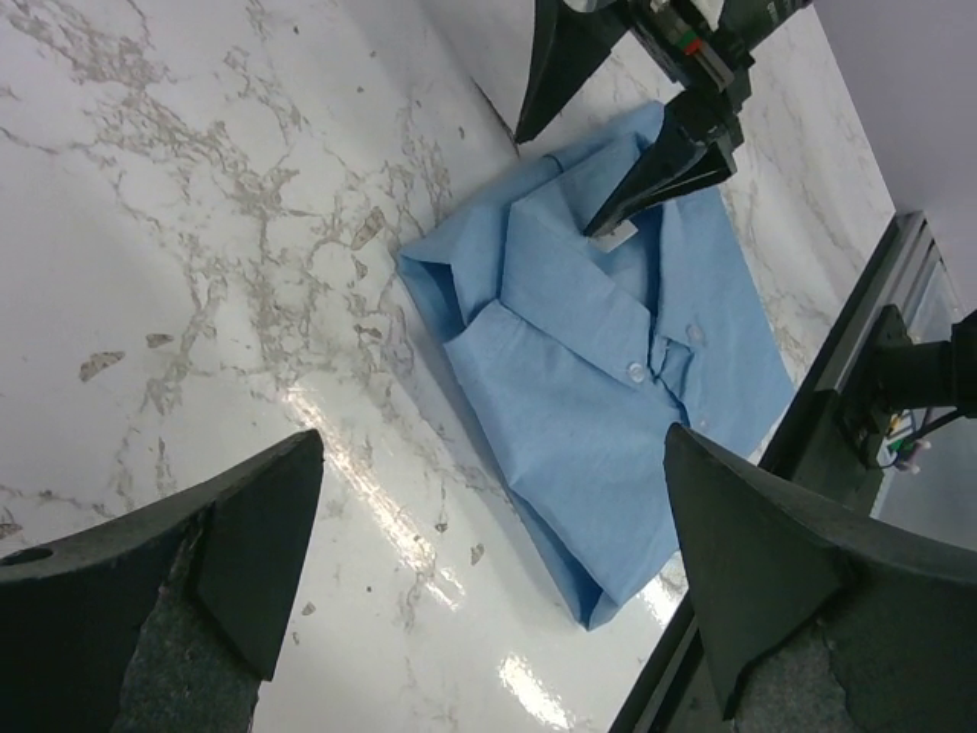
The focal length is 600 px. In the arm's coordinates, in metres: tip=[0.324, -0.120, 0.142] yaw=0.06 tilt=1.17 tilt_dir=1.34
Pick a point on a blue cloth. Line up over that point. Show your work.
Blue cloth: pixel (582, 350)
Spot straight below the gripper: (323, 464)
Gap right in the picture ≈ 0.126 m
Gap up in the picture ≈ 0.061 m
Picture right, in the arm's axes = (cos(yaw), sin(yaw)) = (cos(0.06), sin(0.06)) = (0.998, 0.060)
Picture up, in the arm's axes = (-sin(yaw), cos(yaw)) = (-0.060, 0.998)
Move = gap right × picture right + gap up × picture up = 0.126 × (0.998, 0.060) + 0.061 × (-0.060, 0.998) = (0.122, 0.068) m
Target = tip + move = (0.324, -0.120) + (0.122, 0.068) = (0.446, -0.052) m
Distance to move = √(0.122² + 0.068²) = 0.140 m
Already lined up (within 0.02 m)? 0.140 ≥ 0.02, so no
